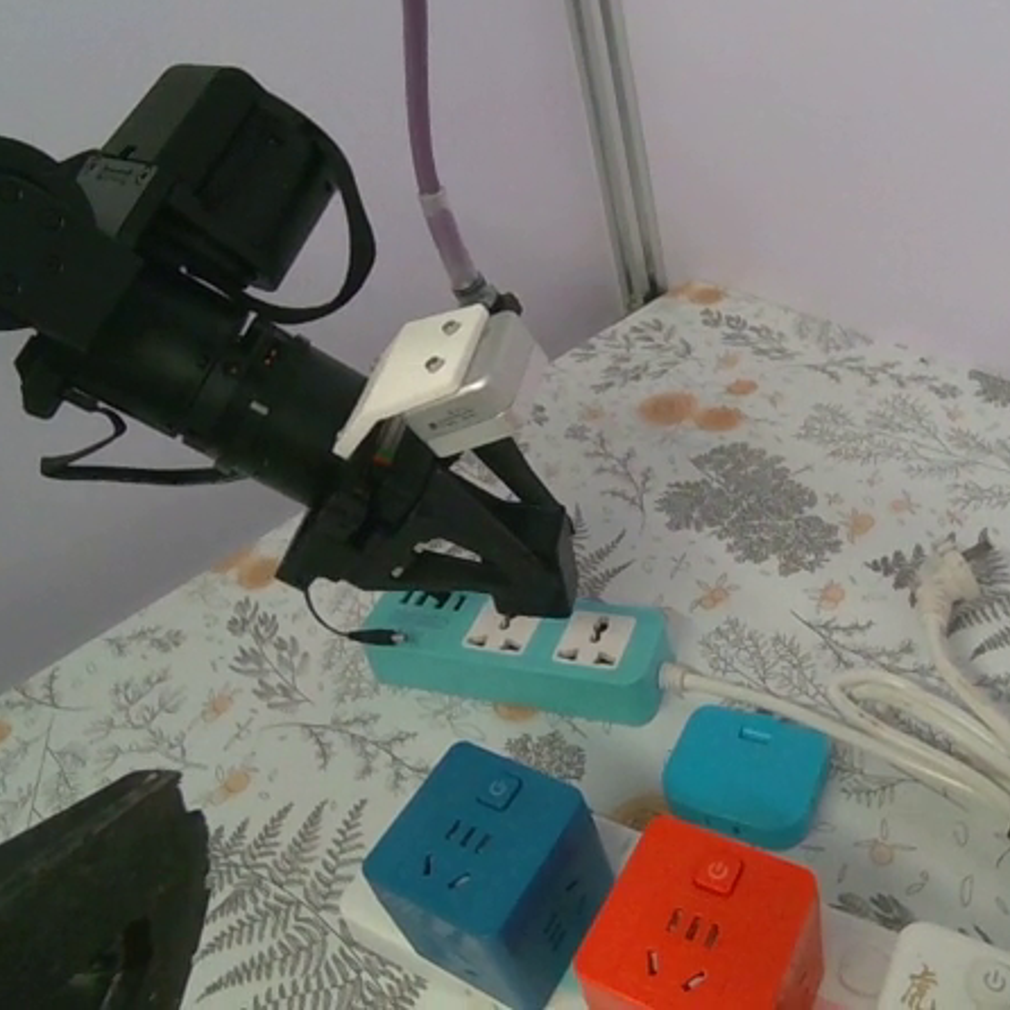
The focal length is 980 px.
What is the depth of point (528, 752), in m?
0.465
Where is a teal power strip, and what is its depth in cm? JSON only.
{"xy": [576, 669], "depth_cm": 46.1}
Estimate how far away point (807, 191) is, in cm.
68.3
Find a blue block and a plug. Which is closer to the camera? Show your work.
Blue block: pixel (743, 777), depth ≈ 41.4 cm
Plug: pixel (703, 940), depth ≈ 28.9 cm
Comparison: 28.9 < 41.4
Closer: plug
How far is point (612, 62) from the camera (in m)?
0.736
